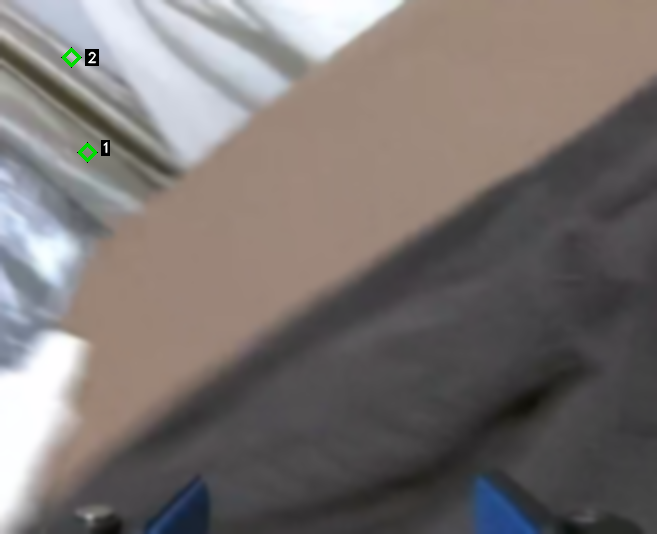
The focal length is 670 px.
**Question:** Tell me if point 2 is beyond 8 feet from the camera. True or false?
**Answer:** false

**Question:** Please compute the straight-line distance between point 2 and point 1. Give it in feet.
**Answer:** 0.9 feet

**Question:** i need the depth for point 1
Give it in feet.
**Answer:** 4.7 feet

